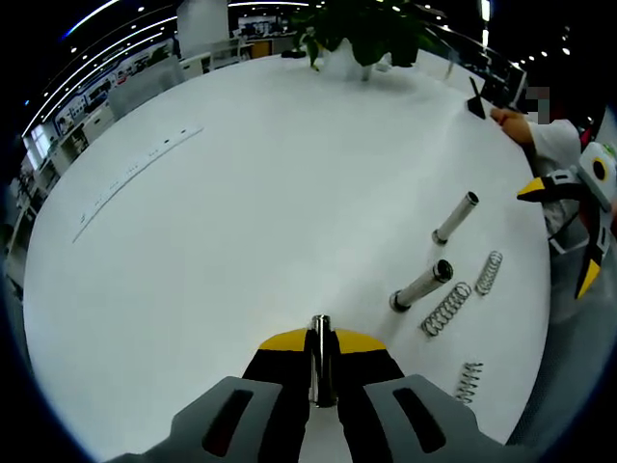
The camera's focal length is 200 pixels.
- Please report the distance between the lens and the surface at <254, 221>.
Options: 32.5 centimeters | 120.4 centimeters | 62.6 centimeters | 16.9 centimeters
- 16.9 centimeters
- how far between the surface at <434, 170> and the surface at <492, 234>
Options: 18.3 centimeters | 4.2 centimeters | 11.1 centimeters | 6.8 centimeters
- 11.1 centimeters
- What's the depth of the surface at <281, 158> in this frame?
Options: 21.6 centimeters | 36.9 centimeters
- 21.6 centimeters
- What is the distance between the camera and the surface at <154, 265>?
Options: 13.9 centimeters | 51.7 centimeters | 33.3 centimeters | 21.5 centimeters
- 13.9 centimeters
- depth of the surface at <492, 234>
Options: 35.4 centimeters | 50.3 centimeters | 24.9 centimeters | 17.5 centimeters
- 17.5 centimeters
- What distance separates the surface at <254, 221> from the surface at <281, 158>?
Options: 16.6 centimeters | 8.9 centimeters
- 8.9 centimeters
